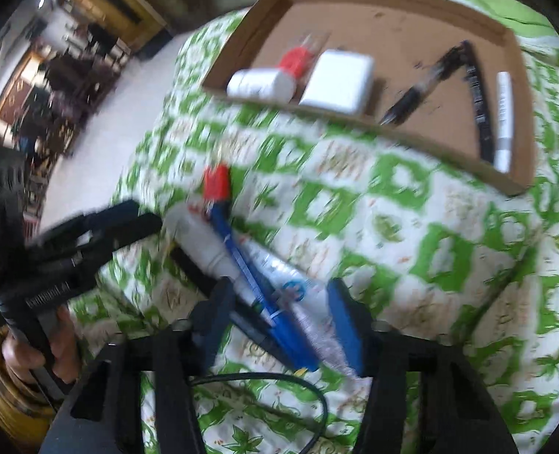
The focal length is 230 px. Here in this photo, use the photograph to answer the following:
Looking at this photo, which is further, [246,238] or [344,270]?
[246,238]

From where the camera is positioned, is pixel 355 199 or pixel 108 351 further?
pixel 355 199

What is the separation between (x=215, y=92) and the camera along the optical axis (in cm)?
18.6

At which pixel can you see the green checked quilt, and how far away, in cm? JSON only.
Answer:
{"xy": [412, 246], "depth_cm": 12.5}

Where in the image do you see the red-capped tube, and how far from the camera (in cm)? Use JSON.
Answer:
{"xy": [216, 182], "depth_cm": 18.2}

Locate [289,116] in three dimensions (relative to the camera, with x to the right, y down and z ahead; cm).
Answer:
(0.9, -9.4, 17.9)

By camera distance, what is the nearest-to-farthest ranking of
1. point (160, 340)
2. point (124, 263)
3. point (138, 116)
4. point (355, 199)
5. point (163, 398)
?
point (163, 398) → point (160, 340) → point (355, 199) → point (124, 263) → point (138, 116)

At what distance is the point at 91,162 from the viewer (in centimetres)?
162.0

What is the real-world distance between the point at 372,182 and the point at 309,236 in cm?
5.8

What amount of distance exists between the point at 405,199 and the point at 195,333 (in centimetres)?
14.1

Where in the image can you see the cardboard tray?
(511, 187)

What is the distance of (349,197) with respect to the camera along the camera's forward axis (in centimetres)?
15.0

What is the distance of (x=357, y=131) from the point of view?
15.6 cm

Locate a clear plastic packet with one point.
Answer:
(301,294)

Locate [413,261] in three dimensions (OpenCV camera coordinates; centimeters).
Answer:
(8.3, 2.1, 12.3)

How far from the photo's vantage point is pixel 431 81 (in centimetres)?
13.0

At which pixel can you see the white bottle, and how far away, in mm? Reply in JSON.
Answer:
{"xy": [205, 243], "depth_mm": 158}

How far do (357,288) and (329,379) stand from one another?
66 mm

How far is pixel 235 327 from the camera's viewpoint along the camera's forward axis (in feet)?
0.51

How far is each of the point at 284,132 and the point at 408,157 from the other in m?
0.10

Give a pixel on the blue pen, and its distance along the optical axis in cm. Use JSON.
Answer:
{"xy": [253, 279], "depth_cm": 15.1}

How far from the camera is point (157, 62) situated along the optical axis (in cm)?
157.7

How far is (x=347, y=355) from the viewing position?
7.5 centimetres
